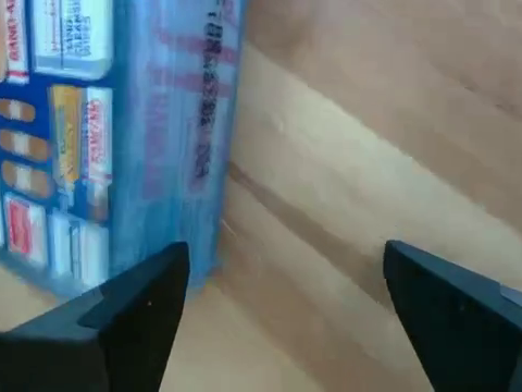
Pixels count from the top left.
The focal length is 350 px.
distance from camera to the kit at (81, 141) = 4 in.
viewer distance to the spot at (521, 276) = 4 in.
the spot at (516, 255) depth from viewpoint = 4 in.
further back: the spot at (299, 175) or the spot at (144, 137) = The spot at (299, 175).
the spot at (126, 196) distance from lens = 4 in.
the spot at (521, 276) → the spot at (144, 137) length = 4 in.
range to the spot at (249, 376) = 6 in.
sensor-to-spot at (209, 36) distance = 4 in.
